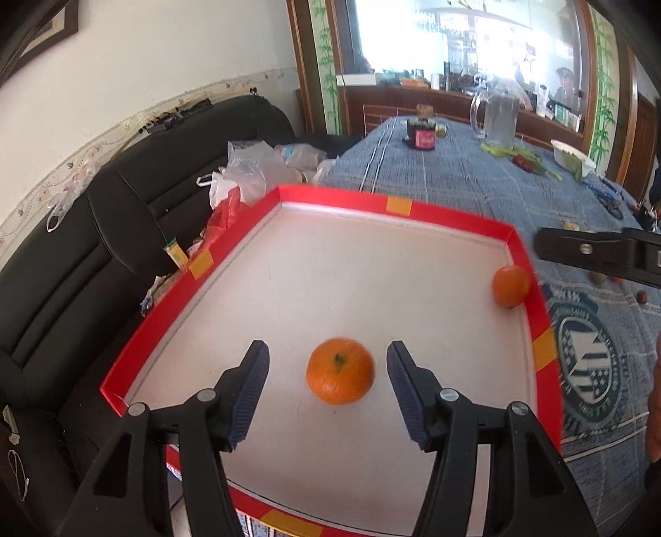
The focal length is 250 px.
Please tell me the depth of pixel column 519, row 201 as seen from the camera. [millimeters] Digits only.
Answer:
278
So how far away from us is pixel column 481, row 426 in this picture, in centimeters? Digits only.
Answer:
6.1
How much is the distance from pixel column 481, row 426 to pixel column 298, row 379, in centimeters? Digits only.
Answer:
10.2
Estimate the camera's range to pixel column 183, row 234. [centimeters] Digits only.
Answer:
79.7
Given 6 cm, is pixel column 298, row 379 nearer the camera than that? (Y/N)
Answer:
N
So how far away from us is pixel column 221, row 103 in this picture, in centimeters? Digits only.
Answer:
90.0
